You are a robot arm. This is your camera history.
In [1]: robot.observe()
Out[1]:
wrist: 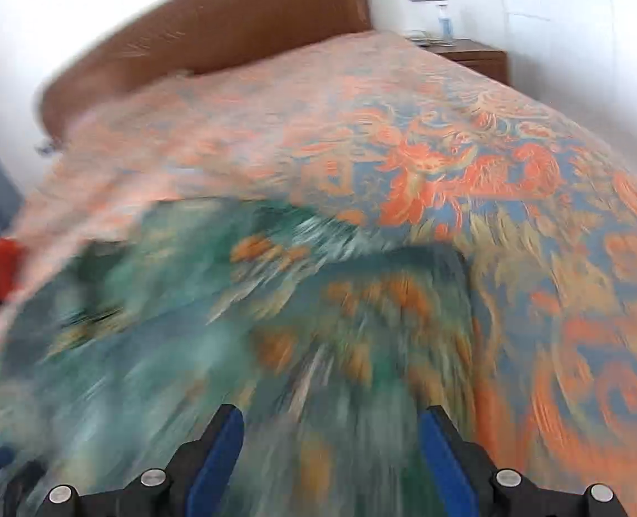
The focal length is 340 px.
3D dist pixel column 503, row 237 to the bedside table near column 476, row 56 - 155.9 cm.
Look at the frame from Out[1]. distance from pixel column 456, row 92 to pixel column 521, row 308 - 36.6 cm.
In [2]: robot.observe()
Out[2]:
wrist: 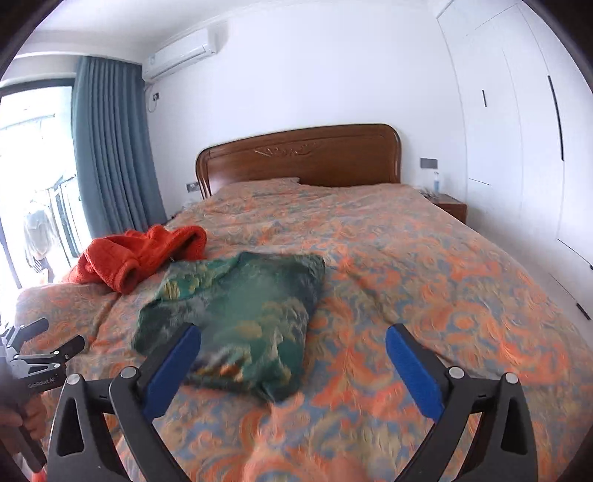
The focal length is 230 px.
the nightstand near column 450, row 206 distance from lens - 151.7 cm.
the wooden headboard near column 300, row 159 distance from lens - 183.5 cm.
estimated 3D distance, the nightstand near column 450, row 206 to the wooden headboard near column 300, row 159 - 134.0 cm.
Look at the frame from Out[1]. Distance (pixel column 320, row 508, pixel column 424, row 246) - 17.7 cm.
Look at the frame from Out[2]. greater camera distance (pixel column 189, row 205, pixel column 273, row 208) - Pixel column 189, row 205.
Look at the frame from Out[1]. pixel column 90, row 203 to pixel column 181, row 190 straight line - 42.5 cm.
